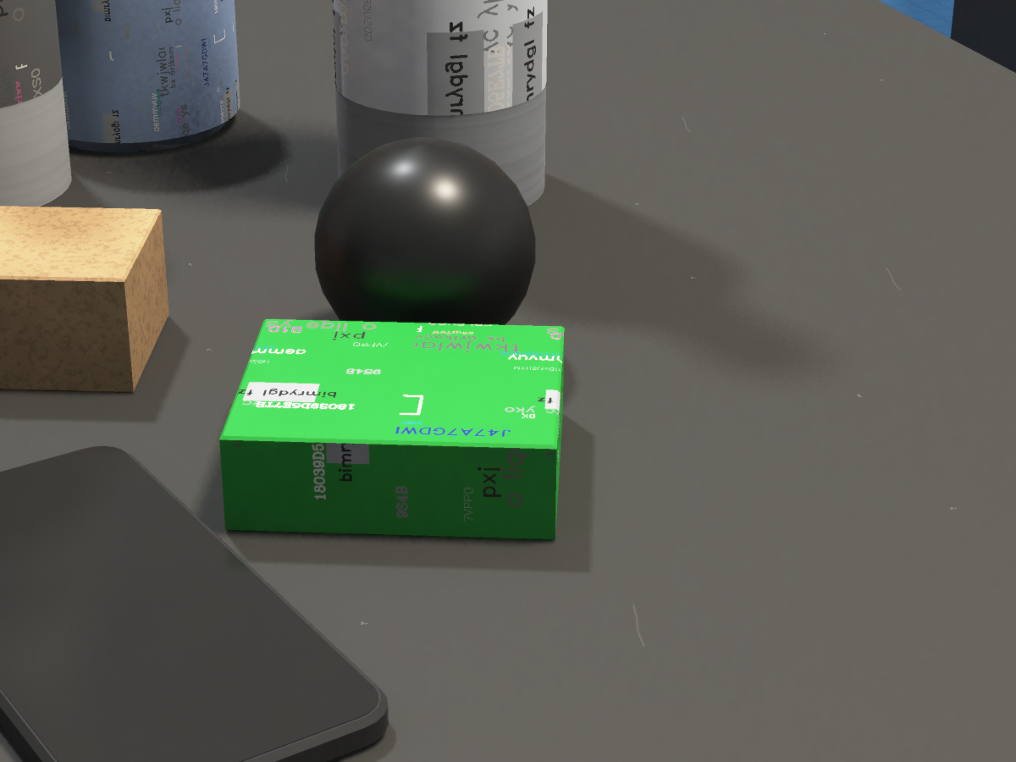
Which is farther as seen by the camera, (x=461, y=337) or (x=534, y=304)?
(x=534, y=304)

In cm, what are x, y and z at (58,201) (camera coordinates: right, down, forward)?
(-16.2, -6.5, 75.2)

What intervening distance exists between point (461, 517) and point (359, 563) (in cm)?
2.9

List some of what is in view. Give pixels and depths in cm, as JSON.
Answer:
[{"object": "ball", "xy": [425, 237], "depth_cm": 59.5}]

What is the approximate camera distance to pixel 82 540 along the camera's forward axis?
523 mm

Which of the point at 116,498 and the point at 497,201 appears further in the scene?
the point at 497,201

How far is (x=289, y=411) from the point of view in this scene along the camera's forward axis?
0.54 metres

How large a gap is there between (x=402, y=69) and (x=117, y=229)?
0.426ft

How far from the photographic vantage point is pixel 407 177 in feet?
1.97

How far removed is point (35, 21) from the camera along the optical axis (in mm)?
724

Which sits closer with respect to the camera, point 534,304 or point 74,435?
point 74,435

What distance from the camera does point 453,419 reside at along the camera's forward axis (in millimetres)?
539

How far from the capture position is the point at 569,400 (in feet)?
2.01

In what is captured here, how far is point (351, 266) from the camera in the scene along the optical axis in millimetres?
602

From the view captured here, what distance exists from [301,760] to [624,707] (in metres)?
0.08

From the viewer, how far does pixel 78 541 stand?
522mm

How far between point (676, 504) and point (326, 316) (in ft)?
0.52

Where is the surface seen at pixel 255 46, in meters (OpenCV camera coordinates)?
(-0.112, -0.148, 0.922)
